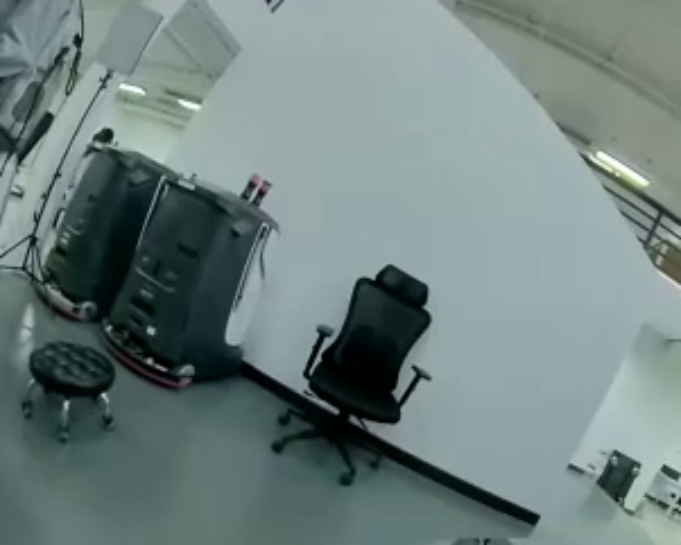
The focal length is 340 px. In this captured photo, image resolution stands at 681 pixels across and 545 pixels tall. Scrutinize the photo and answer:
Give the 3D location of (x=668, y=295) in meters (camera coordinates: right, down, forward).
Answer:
(3.850, 0.007, 2.927)

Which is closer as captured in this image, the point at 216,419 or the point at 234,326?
the point at 216,419

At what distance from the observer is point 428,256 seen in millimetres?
2234

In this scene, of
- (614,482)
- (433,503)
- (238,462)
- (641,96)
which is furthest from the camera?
(641,96)

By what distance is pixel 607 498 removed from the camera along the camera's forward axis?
3025 mm

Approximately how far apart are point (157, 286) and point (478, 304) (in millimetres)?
1876

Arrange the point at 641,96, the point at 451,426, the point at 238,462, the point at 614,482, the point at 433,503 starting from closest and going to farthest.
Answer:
the point at 238,462 < the point at 433,503 < the point at 451,426 < the point at 614,482 < the point at 641,96

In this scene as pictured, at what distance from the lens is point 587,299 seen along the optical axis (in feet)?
6.187

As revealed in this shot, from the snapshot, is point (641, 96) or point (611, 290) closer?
point (611, 290)

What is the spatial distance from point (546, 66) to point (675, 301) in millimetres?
4625

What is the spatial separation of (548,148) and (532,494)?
8.176ft

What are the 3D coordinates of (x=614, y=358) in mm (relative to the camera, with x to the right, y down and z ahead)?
(1796, 493, 1744)

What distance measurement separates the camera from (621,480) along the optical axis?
3.220 metres

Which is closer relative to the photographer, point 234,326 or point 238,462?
point 238,462

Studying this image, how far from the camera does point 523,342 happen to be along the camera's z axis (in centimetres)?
196.4

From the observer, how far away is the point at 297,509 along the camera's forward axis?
1261mm

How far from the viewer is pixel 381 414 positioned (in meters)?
1.615

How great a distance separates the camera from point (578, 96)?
5.191 m

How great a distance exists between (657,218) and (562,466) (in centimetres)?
346.3

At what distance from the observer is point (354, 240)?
2385mm

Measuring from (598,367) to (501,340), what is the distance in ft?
2.379

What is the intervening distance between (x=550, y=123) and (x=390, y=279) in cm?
163.5

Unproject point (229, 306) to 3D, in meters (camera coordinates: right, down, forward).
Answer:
(-0.663, 0.183, 2.159)
